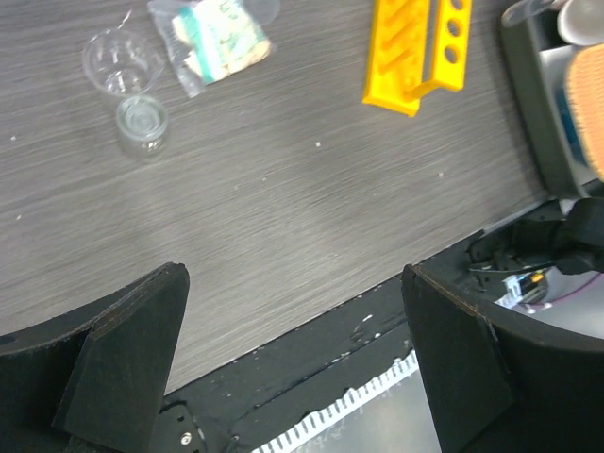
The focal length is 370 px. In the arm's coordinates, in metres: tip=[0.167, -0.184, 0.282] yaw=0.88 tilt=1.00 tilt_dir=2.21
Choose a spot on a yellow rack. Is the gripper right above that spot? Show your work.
Yellow rack: at (394, 87)
Spot straight below the gripper: (208, 263)
Error right in the image ≈ 0.223 m
Error up in the image ≈ 0.222 m
Image right, in the arm's axes = (cos(yaw), sin(yaw)) = (cos(0.88), sin(0.88)) = (0.637, 0.771)
Image up, in the arm's axes = (-sin(yaw), cos(yaw)) = (-0.771, 0.637)
Move = error right · image right + error up · image up = 0.223 · (0.637, 0.771) + 0.222 · (-0.771, 0.637) = (-0.029, 0.313) m
New position = tip + move = (0.167, -0.184) + (-0.029, 0.313) = (0.138, 0.129) m
Length of the move = √((-0.029)² + 0.313²) = 0.314 m
Lined up (within 0.02 m)? 0.314 ≥ 0.02, so no
